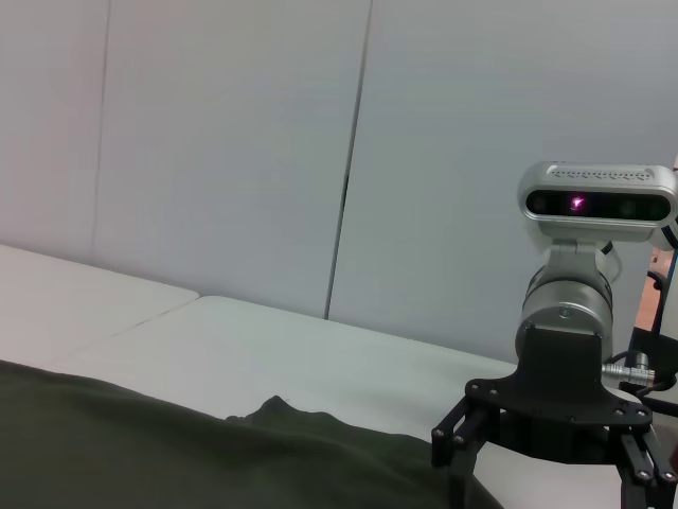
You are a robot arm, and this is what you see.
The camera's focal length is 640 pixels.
Checking: how far is pixel (64, 438) from my camera right now? Answer: approximately 49.1 cm
Distance, pixel (372, 380) to pixel (64, 438)? Answer: approximately 32.2 cm
What distance is pixel (18, 472) from the camera at? Answer: approximately 44.8 cm
How far does pixel (372, 380) lie from the point of view of this shot? Answer: approximately 69.9 cm
Camera distance of pixel (241, 202)? Answer: approximately 89.6 cm
Pixel (626, 117) or pixel (677, 358), farther from camera? Answer: pixel (677, 358)
Pixel (575, 492) — depth? Answer: approximately 52.4 cm
